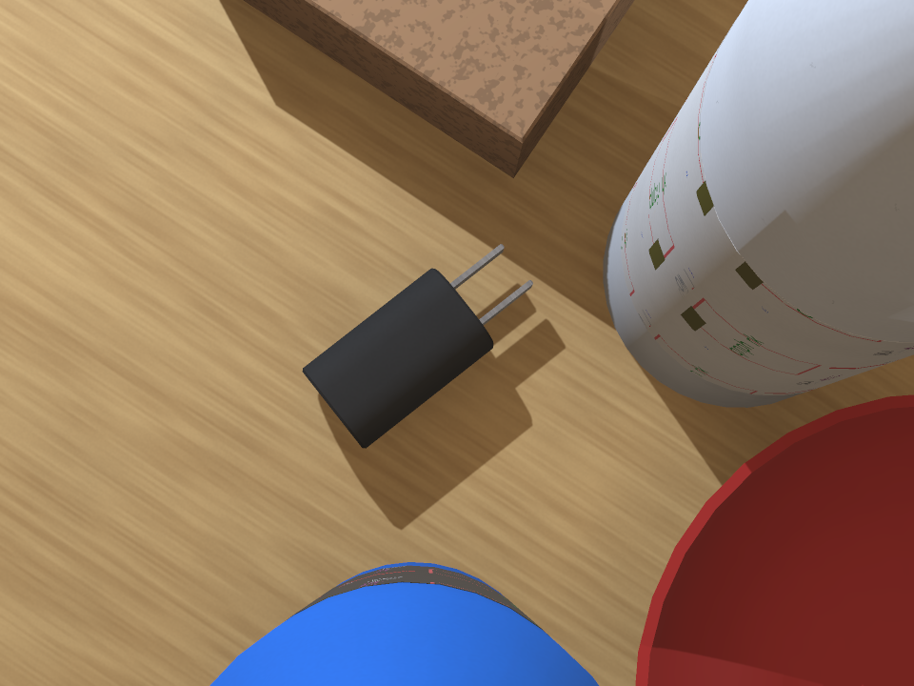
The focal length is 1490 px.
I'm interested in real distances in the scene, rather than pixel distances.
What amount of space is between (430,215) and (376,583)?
0.174 metres

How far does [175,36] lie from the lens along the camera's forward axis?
42.9 cm

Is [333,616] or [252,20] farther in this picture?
[252,20]

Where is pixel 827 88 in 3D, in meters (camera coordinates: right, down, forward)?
(0.055, -0.038, 0.220)

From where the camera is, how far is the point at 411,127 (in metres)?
0.427

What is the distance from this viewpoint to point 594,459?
41.7 cm

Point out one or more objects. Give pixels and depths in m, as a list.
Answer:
- charger (404, 353): 0.397 m

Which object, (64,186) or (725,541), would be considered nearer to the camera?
(725,541)

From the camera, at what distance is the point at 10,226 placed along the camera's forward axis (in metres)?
0.421

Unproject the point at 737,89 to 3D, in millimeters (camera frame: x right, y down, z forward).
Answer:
(45, -41, 242)

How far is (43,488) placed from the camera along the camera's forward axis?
413mm

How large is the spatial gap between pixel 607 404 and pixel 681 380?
0.027 meters

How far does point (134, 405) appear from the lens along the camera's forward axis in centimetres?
41.6

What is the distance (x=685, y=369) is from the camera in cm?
38.2

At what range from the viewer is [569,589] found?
16.24 inches
